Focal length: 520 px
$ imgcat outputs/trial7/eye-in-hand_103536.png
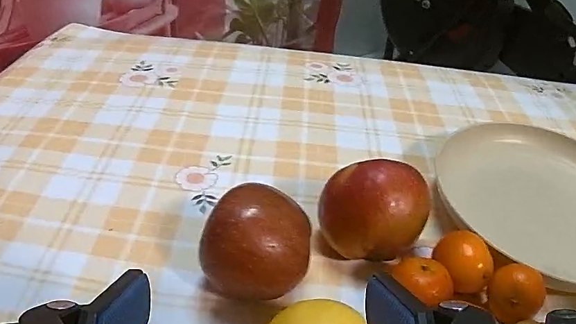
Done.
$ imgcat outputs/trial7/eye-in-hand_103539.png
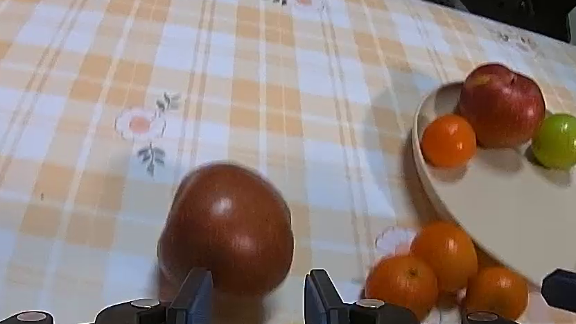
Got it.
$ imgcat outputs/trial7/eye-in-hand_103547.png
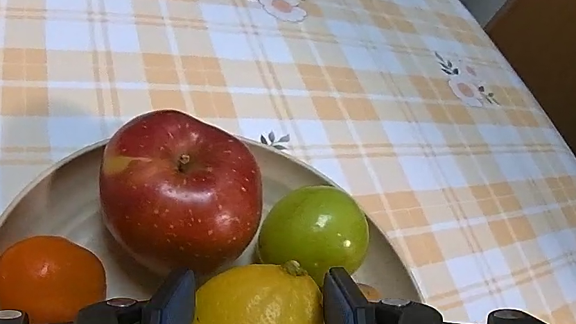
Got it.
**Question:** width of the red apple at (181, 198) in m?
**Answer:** 0.063

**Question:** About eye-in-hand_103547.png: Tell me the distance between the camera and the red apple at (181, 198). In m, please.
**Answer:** 0.177

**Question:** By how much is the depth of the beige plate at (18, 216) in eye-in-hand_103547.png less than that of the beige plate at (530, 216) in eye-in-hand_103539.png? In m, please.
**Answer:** 0.147

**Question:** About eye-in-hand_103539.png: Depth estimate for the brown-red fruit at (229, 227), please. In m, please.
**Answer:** 0.205

